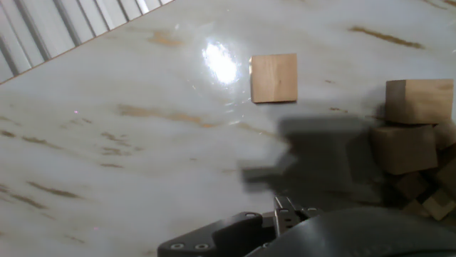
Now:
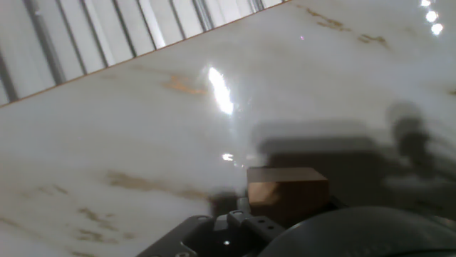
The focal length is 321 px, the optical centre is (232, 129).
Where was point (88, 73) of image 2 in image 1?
[97, 36]
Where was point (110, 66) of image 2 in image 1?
[111, 29]
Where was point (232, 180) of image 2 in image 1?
[205, 105]
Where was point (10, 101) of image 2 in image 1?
[43, 61]
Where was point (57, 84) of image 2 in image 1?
[75, 45]
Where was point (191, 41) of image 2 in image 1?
[167, 7]
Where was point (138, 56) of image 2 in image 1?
[130, 20]
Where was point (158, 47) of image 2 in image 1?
[143, 13]
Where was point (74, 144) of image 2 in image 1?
[92, 88]
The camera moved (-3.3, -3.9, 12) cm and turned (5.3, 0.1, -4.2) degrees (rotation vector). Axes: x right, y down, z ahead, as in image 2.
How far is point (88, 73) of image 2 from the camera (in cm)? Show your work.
Same point in image 1: (97, 36)
Lens distortion: small
Corrected for the turn = (97, 36) rotated by (-5.3, -0.1, 4.2) degrees = (105, 58)
Shift in x = 105 − 88 = 17 px
Pixels from centre = 105 − 232 = -127 px
Depth = (focal length × move right − pixels from centre × move ahead) / shift = (321 × (-3.3) − (-127) × 12) / 17 = (-1059.3 − (-1524)) / 17 = 464.7 / 17 = 27.3 cm
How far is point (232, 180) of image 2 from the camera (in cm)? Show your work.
Same point in image 1: (205, 105)
Lens distortion: small
Corrected for the turn = (205, 105) rotated by (-5.3, -0.1, 4.2) degrees = (205, 133)
Shift in y = 133 − 180 = -47 px
Pixels from centre = 133 − 129 = 4 px
Depth = (focal length × move down − pixels from centre × move ahead) / shift = (321 × (-3.9) − 4 × 12) / (-47) = (-1251.9 − 48) / (-47) = -1299.9 / (-47) = 27.7 cm
